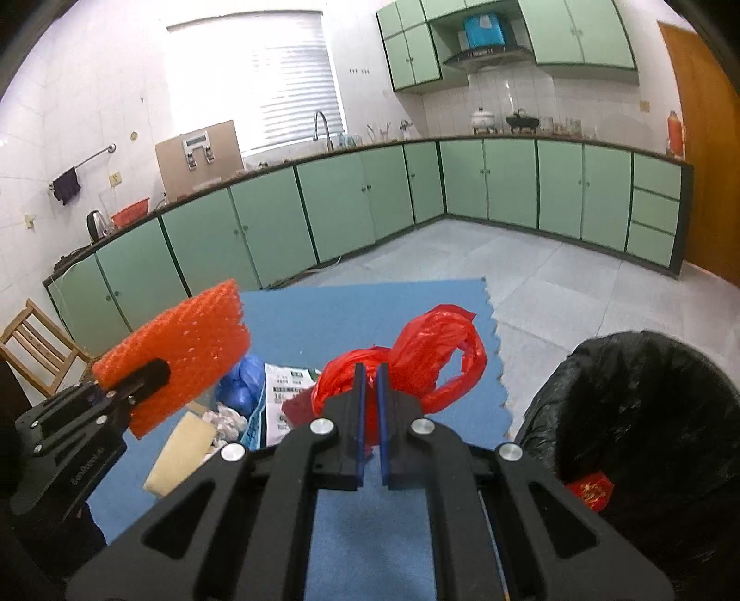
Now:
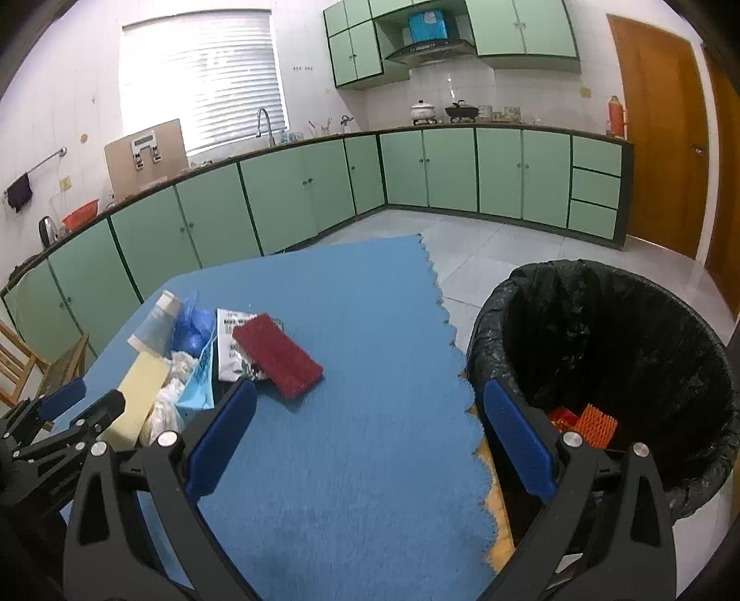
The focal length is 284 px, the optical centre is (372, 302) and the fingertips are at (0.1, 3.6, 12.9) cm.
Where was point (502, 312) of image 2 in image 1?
[562, 403]
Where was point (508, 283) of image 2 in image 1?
[571, 364]
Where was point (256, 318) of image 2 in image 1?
[307, 391]
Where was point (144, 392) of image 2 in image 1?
[188, 454]
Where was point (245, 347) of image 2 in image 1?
[294, 422]
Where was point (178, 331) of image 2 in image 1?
[224, 382]
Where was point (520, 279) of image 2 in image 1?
[583, 359]
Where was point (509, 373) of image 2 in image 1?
[553, 480]
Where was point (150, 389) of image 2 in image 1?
[194, 454]
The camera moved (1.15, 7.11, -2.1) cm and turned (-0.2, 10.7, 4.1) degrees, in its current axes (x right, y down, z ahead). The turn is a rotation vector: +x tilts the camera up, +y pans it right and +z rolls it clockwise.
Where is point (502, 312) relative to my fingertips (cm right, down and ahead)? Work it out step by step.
Match in image 1: (562, 403)
Lens distortion: too large to triangulate
Depth ≈ 25.7 cm
Right of the camera ≈ 12.8 cm
Down from the camera ≈ 1.0 cm
Offset = (right, down, depth) - fingertips = (12.8, 1.0, 25.7) - (0.1, 3.6, 12.9) = (12.7, -2.6, 12.8) cm
Is that point where the fingertips would close? no
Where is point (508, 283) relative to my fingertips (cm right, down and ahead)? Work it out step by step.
Match in image 1: (571, 364)
Lens distortion: too large to triangulate
Depth ≈ 29.8 cm
Right of the camera ≈ 15.6 cm
Down from the camera ≈ -2.2 cm
Offset = (right, down, depth) - fingertips = (15.6, -2.2, 29.8) - (0.1, 3.6, 12.9) = (15.5, -5.8, 16.9) cm
Is that point where the fingertips would close? no
